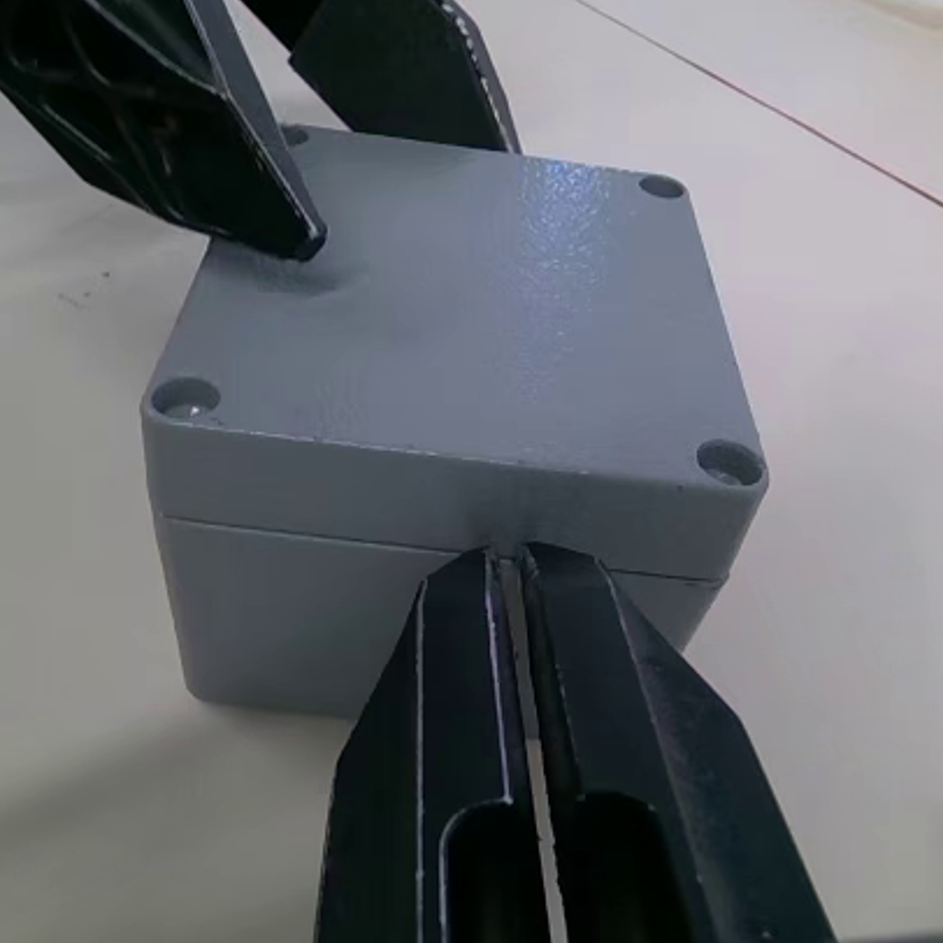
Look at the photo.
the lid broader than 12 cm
Nope.
